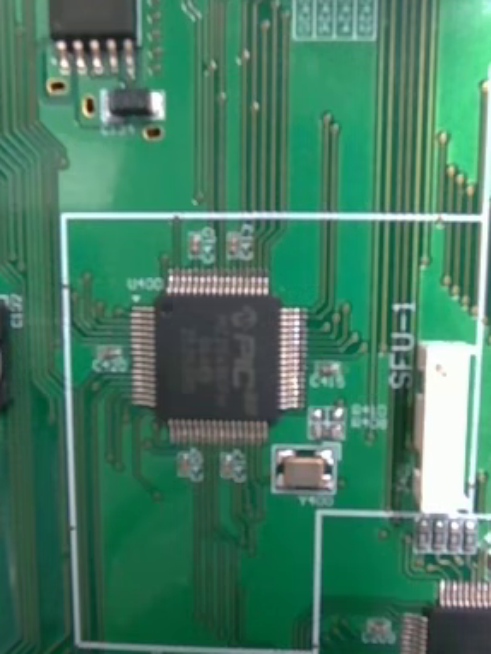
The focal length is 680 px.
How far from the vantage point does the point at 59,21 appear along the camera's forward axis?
54mm

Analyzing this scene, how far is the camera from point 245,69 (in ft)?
0.17

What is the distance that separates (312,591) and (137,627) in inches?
0.61

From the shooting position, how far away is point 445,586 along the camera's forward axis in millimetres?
53

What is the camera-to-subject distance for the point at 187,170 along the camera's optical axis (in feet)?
0.18

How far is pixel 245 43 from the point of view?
5.3 centimetres

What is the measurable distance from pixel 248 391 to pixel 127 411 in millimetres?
10

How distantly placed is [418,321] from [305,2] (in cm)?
2.5

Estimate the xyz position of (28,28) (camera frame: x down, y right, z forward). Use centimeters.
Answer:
(-2.3, -1.7, 5.5)

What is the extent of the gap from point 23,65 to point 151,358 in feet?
0.08

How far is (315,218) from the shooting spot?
2.08 inches

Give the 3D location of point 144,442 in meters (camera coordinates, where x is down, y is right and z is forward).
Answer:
(0.010, -0.008, 0.055)

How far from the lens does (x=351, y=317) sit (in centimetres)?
5.3

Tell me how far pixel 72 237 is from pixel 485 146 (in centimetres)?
3.3

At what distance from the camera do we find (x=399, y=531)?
53 millimetres

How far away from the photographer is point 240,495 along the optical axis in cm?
5.4

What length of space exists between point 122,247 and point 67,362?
0.01 meters

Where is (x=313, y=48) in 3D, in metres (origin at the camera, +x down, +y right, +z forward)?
(-0.021, 0.005, 0.053)
